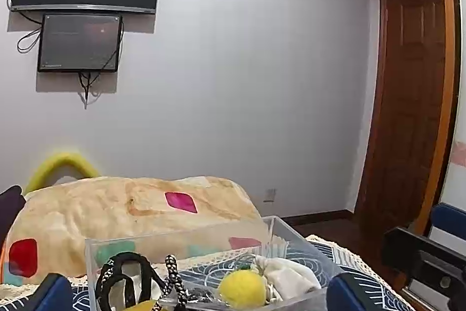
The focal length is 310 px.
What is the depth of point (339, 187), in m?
2.30
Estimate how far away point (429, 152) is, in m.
1.64
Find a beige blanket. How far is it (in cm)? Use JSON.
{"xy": [98, 207], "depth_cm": 75.4}
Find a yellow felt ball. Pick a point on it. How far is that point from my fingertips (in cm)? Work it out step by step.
Where the fingertips would meet: pixel (200, 269), depth ≈ 13.1 cm
Yellow felt ball: pixel (243, 289), depth ≈ 26.6 cm
Ahead = object depth − fingertip depth = 26.6 − 13.1 = 13.5 cm
Right of the fingertips ≈ 3.8 cm
Down from the fingertips ≈ 5.5 cm
Straight-line distance = √(ahead² + right² + down²) = √(13.5² + 3.8² + 5.5²) = 15.1 cm
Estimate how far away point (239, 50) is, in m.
1.63
